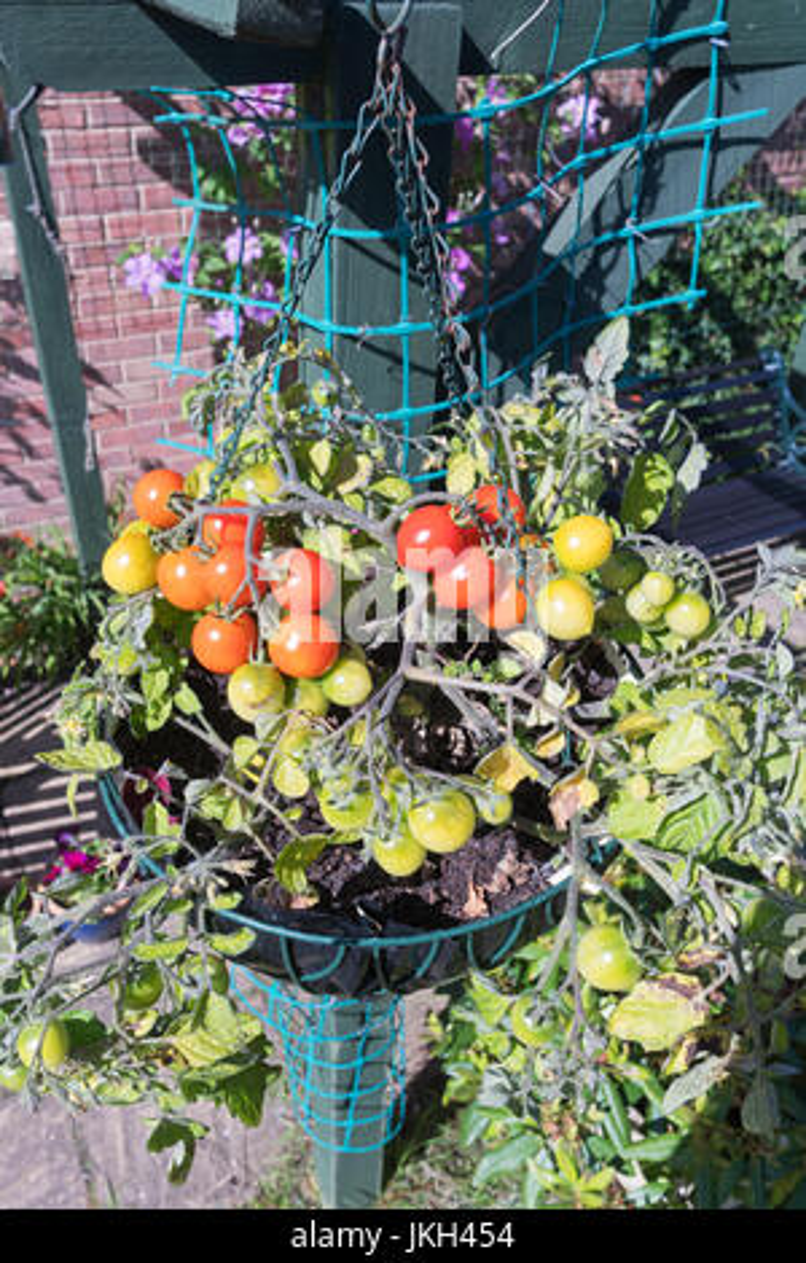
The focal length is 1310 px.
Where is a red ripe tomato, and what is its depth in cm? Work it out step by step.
Position in the image: (431, 538)
Endpoints: (398, 552), (474, 528)
Apparent size = √((474 − 398)² + (552 − 528)²) = 80 px
Real size ≈ 5.3 cm
Depth = focal length × real size ÷ apparent size = 1310 × 5.3 ÷ 80 = 86.8 cm
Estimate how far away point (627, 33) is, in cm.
133.3
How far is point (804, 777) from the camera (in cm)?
89.1
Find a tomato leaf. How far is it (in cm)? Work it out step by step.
Position in the image: (683, 743)
Endpoints: (651, 761), (718, 729)
Apparent size = √((718 − 651)² + (761 − 729)²) = 74 px
Real size ≈ 4.9 cm
Depth = focal length × real size ÷ apparent size = 1310 × 4.9 ÷ 74 = 86.7 cm
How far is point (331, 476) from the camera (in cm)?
100.2
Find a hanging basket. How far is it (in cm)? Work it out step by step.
Position in the image: (369, 952)
Endpoints: (111, 823), (546, 925)
Apparent size = √((546 − 111)² + (925 − 823)²) = 447 px
Real size ≈ 32.0 cm
Depth = focal length × real size ÷ apparent size = 1310 × 32.0 ÷ 447 = 93.8 cm
